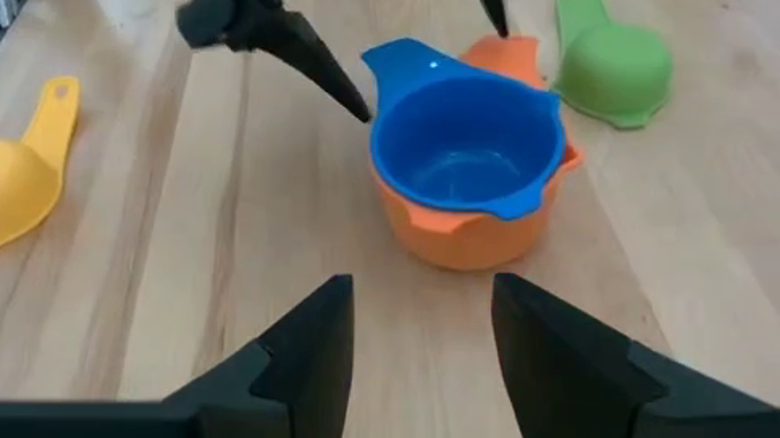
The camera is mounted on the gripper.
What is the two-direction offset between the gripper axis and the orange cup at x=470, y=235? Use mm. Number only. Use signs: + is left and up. [-28, -25]
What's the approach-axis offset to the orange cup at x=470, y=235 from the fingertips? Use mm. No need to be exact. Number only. 86
